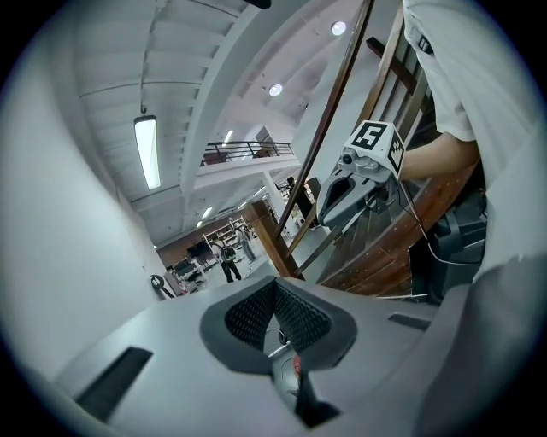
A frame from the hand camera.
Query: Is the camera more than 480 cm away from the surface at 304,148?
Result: No.
